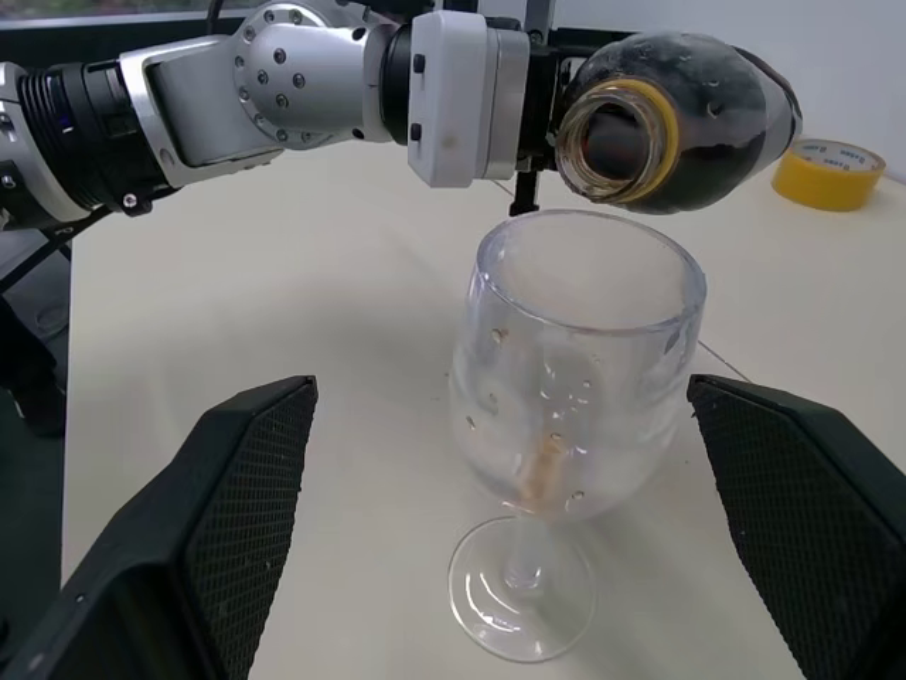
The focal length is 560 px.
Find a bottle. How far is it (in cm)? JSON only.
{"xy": [674, 116], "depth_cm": 15.5}
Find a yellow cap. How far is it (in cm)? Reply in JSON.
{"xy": [823, 173], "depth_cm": 50.6}
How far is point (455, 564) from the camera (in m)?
0.268
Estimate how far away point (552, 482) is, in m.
0.166
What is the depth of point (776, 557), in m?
0.077
